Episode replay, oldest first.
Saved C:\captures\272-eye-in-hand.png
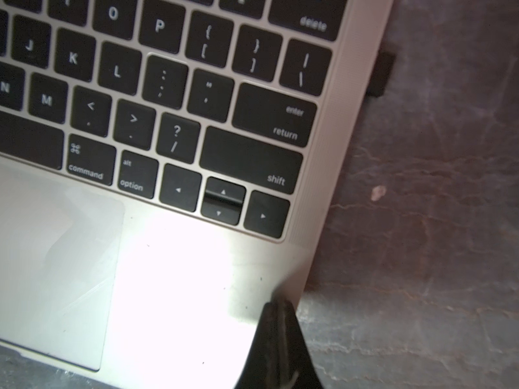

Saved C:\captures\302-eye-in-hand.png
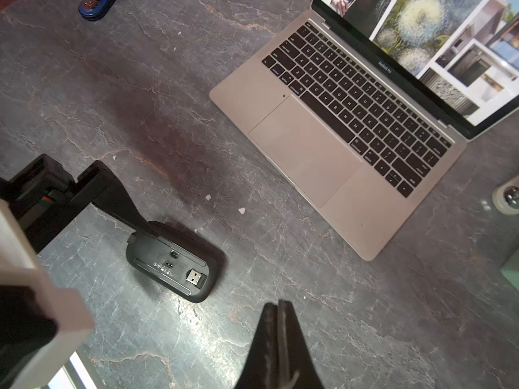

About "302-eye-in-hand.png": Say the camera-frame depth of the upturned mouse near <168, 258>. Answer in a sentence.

The estimated depth of the upturned mouse near <168, 258> from the camera is 0.260 m.

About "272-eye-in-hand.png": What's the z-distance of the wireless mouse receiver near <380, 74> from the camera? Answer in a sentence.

The image puts the wireless mouse receiver near <380, 74> at a depth of 0.081 m.

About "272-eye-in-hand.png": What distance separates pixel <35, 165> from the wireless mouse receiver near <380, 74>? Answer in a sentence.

distance from pixel <35, 165> to the wireless mouse receiver near <380, 74> is roughly 0.153 m

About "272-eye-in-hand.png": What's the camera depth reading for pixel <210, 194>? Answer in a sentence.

The z-distance from the camera to pixel <210, 194> is 0.096 m.

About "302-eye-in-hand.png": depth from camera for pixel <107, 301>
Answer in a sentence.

Pixel <107, 301> is at a depth of 0.281 m.

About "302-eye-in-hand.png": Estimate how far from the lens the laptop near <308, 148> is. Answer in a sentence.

Judging by eye, the laptop near <308, 148> is 0.293 m from the camera.

